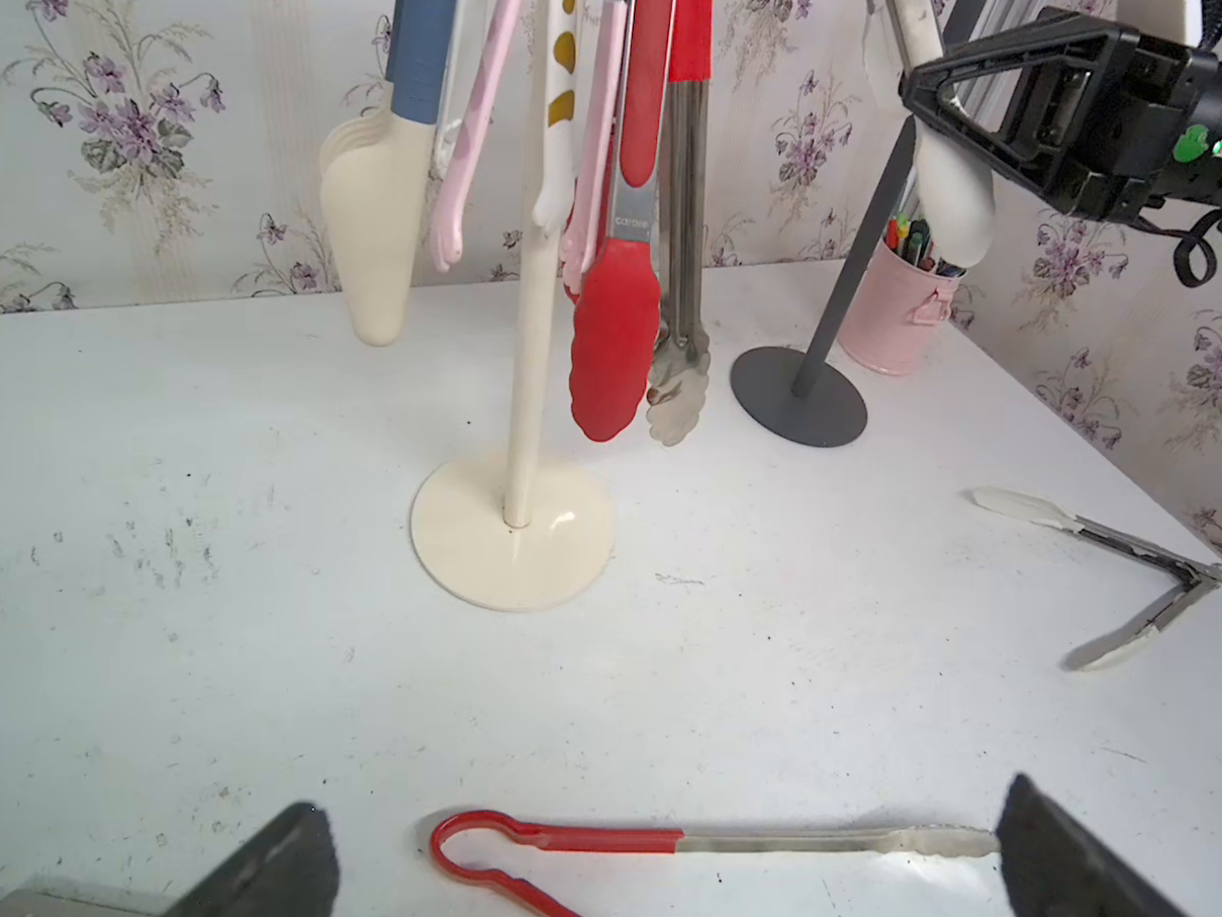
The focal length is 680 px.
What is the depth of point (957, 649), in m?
0.497
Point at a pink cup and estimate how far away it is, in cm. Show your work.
Location: (901, 306)
Endpoints: (870, 368), (918, 269)
Apparent size = sqrt((918 - 870)**2 + (368 - 269)**2) = 110 px
True size ~ 10.8 cm
Distance from the camera = focal length * true size / apparent size = 680 * 10.8 / 110 = 66.8 cm
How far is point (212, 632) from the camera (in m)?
0.377
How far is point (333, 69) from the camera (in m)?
0.528
